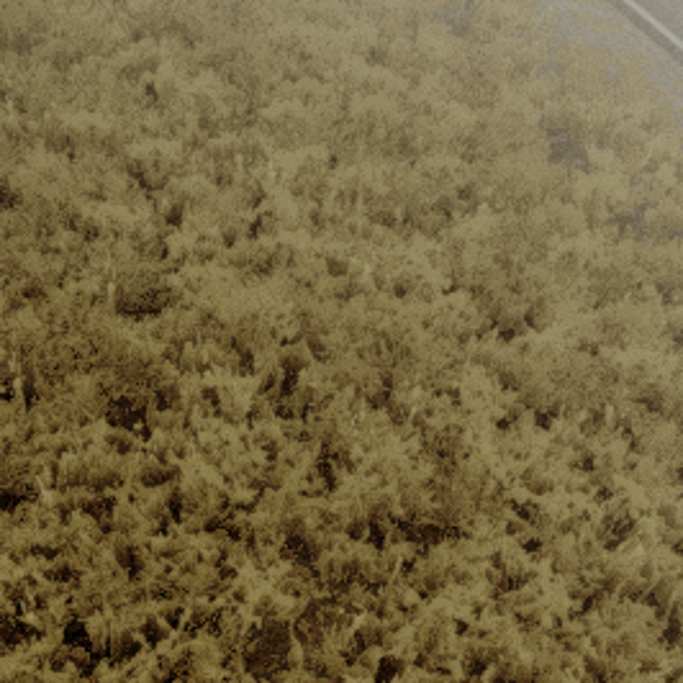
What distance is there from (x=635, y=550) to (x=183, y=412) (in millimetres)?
3331

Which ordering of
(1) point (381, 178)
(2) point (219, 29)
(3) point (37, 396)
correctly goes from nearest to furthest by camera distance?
(3) point (37, 396)
(1) point (381, 178)
(2) point (219, 29)

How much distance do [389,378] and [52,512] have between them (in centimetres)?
264

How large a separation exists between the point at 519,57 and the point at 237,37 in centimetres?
384

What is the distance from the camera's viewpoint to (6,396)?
611 centimetres

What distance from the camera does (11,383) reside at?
235 inches

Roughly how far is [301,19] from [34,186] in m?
4.38

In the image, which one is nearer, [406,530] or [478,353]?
[406,530]

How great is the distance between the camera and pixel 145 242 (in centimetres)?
723

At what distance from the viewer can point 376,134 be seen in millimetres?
8913

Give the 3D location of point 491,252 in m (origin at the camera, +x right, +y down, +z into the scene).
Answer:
(1.46, -0.83, 7.77)

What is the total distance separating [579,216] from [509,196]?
0.82m

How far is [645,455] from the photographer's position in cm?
635

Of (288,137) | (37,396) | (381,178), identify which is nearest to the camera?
(37,396)

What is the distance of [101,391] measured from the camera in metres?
5.96

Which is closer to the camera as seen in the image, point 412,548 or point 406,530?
point 412,548

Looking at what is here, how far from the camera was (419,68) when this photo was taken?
10.6 m

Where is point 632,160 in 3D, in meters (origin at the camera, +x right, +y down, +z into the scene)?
(3.48, -2.13, 9.51)

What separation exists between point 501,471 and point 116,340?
9.29 ft

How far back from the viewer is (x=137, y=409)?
6.19 metres

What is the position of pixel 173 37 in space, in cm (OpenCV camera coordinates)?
(-190, -354, 1007)

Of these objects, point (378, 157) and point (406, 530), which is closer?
point (406, 530)

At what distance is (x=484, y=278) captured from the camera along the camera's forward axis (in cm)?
776
